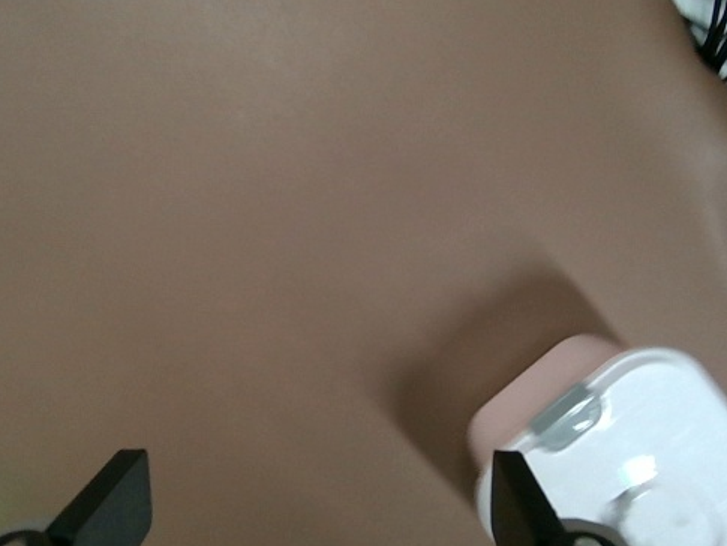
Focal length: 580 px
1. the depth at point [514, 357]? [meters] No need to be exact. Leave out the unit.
0.62
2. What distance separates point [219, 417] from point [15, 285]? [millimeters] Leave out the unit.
248
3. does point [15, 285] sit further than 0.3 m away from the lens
yes
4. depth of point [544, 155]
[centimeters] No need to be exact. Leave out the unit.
60
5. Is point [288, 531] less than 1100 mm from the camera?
yes
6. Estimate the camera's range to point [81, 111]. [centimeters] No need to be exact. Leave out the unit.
57
